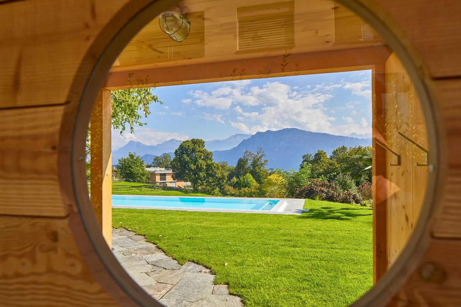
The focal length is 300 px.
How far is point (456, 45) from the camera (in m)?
0.900
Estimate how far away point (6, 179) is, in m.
1.012
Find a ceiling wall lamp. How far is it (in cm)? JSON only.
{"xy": [175, 24], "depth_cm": 200.6}
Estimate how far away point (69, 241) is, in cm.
98.0
